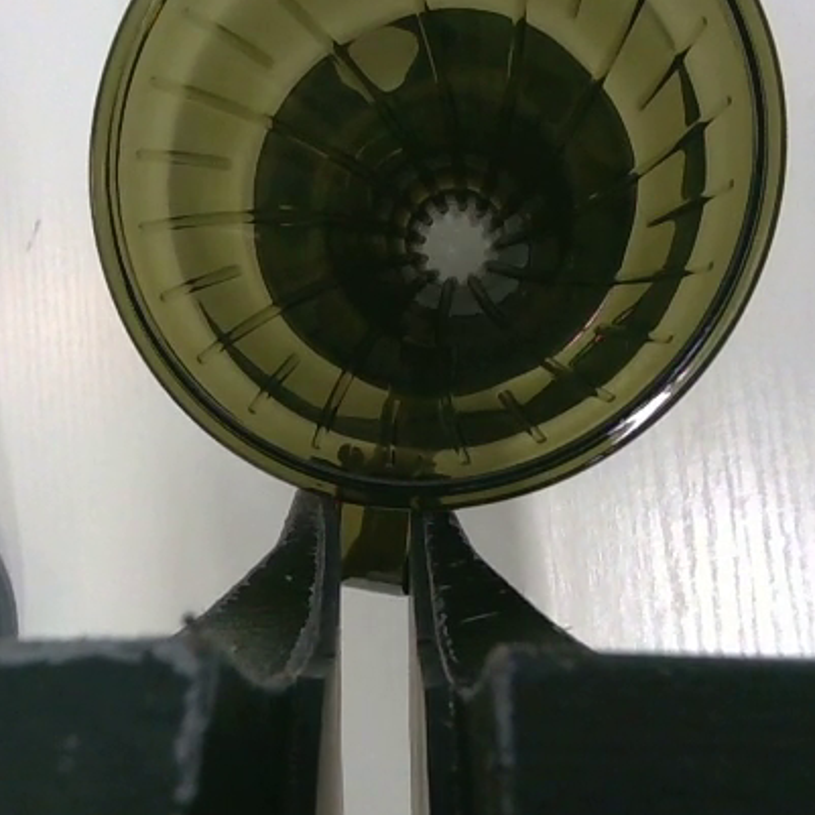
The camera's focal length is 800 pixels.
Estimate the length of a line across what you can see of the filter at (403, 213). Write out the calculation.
Actual size ~ 10.2 cm
Endpoints: (96, 213), (775, 213)
Apparent size = 775 - 96 = 679 px
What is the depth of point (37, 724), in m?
0.03
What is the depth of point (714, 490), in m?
0.19
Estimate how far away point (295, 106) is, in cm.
15.9
